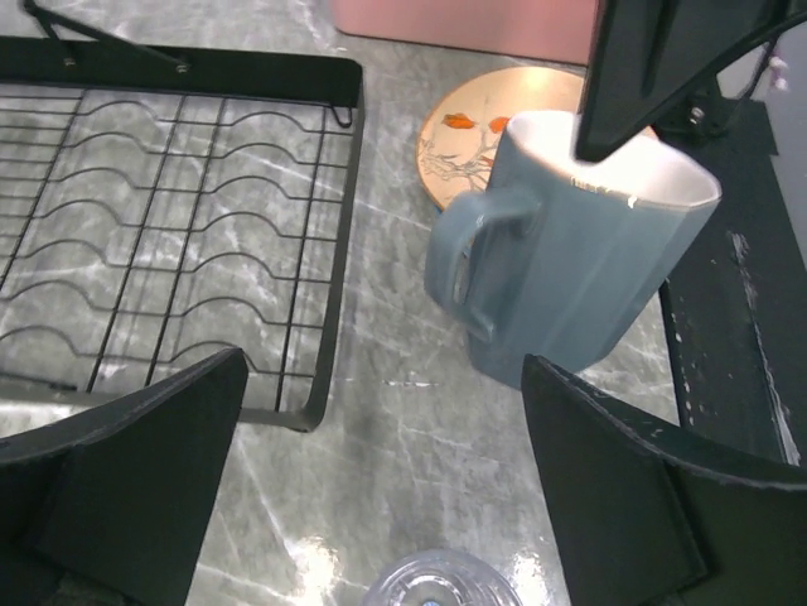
**Question:** How much does the mug seen at (575, 240) measure along its longest side? Give it in meters.
**Answer:** 0.122 m end to end.

**Question:** Could you tell me how far apart the mug seen at (575, 240) and the rack seen at (178, 192) really are? Give it in meters.
**Answer:** About 0.363 m.

